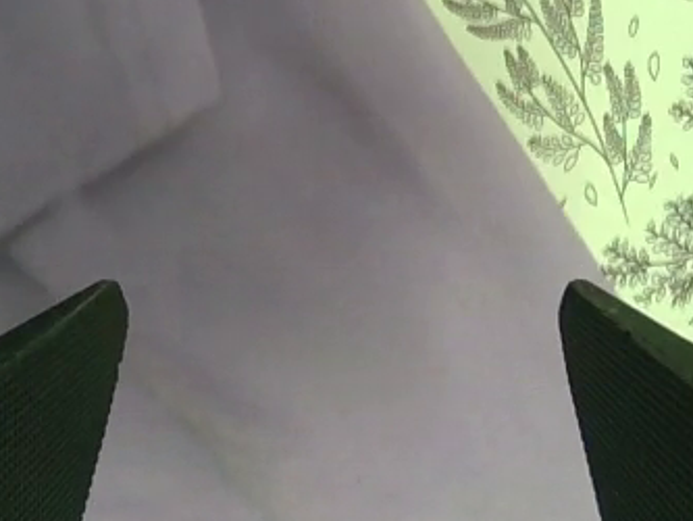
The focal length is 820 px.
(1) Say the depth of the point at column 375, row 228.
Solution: 7.6 in.
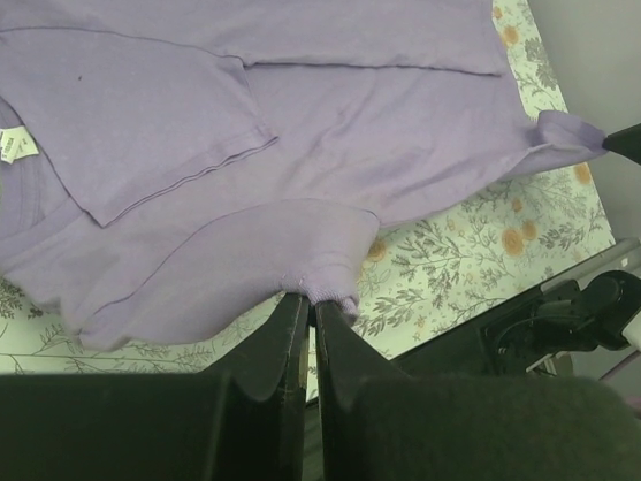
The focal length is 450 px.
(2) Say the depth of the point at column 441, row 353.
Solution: 19.9 in.
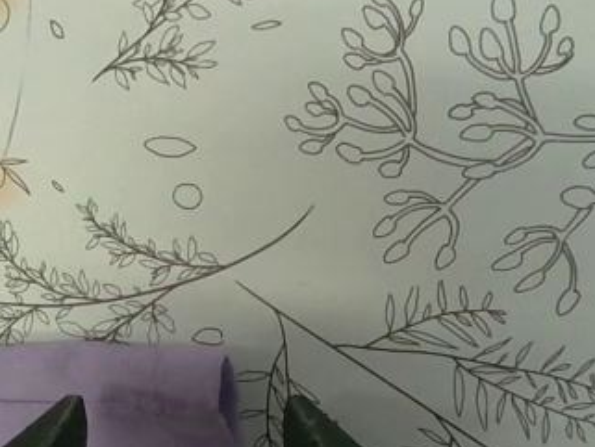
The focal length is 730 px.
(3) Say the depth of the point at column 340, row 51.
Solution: 6.0 in.
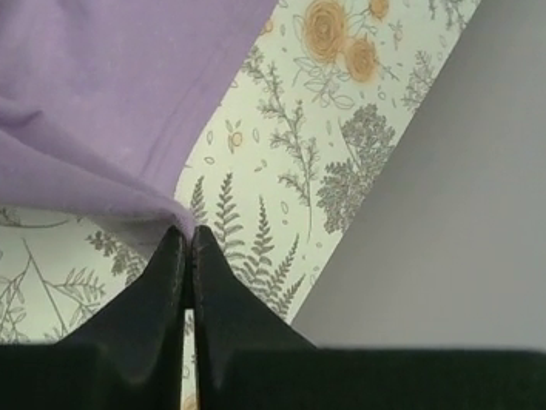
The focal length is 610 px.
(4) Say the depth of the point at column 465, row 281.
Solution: 15.7 in.
